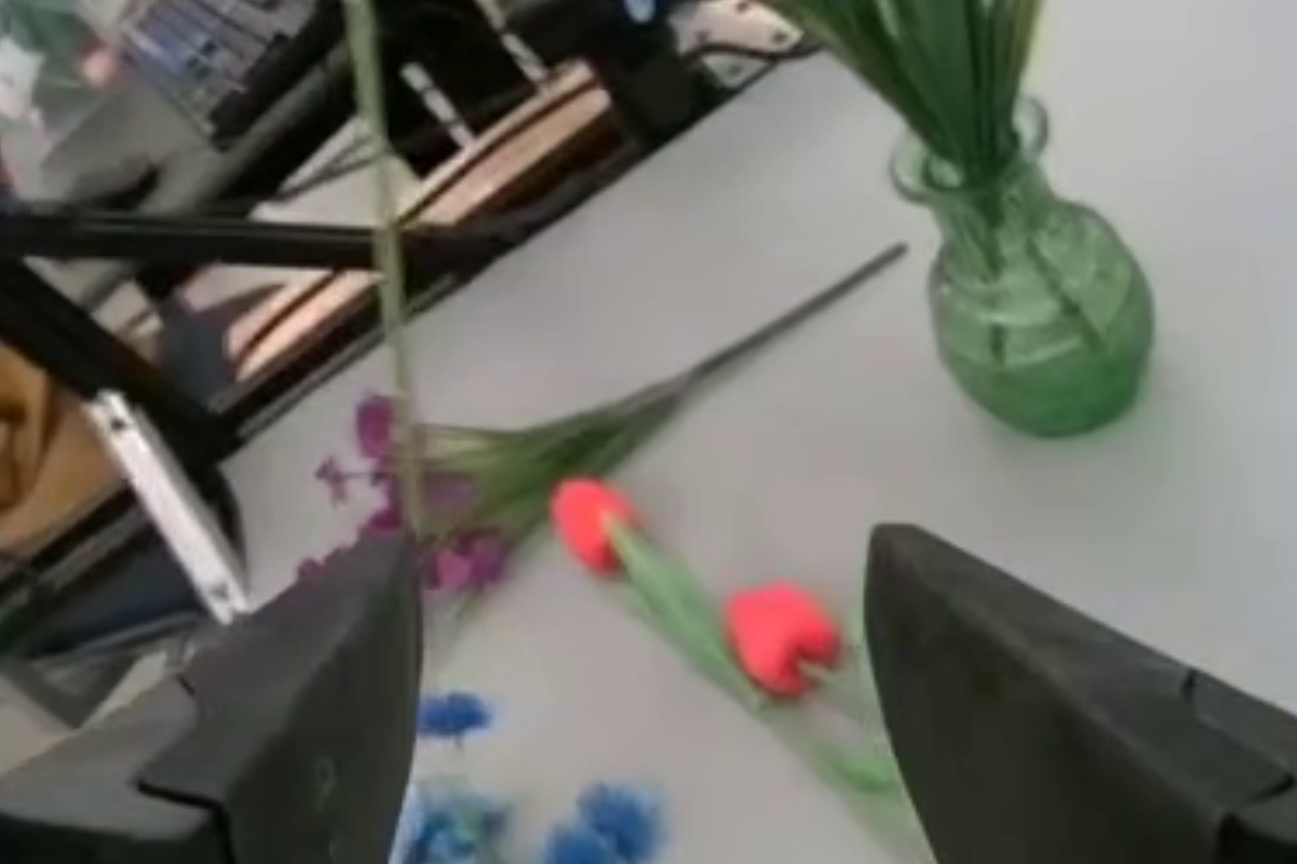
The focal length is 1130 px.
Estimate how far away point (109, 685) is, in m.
1.453
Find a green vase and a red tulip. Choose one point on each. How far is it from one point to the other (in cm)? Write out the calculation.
Green vase: at (1038, 293), depth ≈ 38.3 cm
Red tulip: at (785, 640), depth ≈ 41.4 cm
Offset in the image plane ≈ 14.9 cm
Depth offset = 41.4 - 38.3 = 3.1 cm
Straight-line distance = √(offset in the image plane² + depth offset²) = √(14.9² + 3.1²) = 15.2 cm
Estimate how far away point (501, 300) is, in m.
0.681
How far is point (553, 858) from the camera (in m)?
0.433
